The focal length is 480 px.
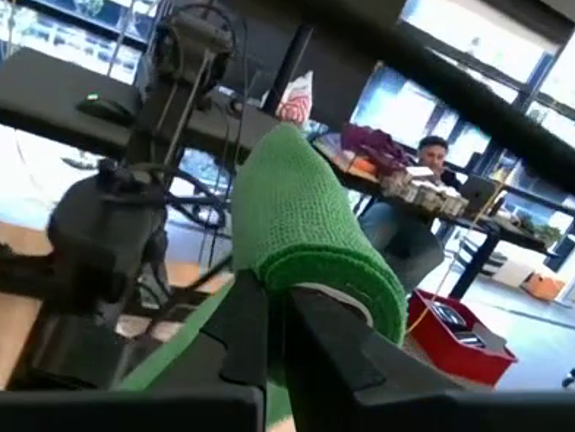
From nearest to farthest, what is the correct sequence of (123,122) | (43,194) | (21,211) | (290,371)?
(290,371) → (123,122) → (21,211) → (43,194)

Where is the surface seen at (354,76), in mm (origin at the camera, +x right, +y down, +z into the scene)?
(488, -1037, 3583)

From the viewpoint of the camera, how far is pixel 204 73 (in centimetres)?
46.5

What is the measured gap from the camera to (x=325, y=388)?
69mm

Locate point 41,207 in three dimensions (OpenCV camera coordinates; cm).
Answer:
(-127.2, -4.5, 230.1)

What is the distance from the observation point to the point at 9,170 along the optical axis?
2478 mm

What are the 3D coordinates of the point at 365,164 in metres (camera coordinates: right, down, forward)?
(0.386, -0.262, 2.470)

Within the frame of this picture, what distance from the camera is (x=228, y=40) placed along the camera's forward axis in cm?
50.3

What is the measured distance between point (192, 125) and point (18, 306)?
1.716 ft

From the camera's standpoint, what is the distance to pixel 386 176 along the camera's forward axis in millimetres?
2463

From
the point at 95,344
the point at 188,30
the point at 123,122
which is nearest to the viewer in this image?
the point at 95,344

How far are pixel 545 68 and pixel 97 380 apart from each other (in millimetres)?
4429

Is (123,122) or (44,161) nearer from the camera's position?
(123,122)

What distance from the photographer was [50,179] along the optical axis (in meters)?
2.60

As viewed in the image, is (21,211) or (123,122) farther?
(21,211)

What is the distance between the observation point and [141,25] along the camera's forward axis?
298.8 centimetres

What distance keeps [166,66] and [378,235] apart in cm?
265.4

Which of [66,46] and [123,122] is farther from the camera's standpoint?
[66,46]

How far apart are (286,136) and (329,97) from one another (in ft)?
11.66

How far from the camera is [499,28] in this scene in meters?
3.73

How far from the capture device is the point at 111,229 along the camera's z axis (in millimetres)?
295

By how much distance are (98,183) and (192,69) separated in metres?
0.19

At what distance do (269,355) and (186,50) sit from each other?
41.7 cm
